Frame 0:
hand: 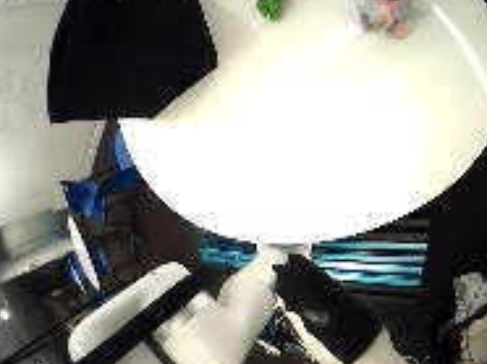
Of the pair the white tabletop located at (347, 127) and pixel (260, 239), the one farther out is pixel (260, 239).
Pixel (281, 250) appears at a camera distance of 0.364 m.
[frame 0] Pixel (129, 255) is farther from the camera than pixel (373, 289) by 2.376 m.
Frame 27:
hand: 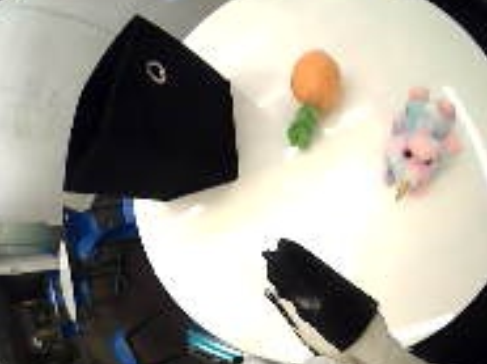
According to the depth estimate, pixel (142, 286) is 1.880 m from the camera.
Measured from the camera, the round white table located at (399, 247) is 0.238 m away.
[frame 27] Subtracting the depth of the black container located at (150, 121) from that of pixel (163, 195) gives 0.212 m.
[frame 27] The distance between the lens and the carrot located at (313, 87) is 0.294 m.
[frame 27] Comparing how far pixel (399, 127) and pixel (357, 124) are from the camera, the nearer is pixel (399, 127).
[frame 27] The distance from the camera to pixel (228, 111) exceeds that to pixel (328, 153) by 0.121 m.
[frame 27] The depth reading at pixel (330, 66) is 0.285 m.
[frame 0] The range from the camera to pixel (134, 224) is 2.410 m.
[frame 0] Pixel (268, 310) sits 0.250 m from the camera.
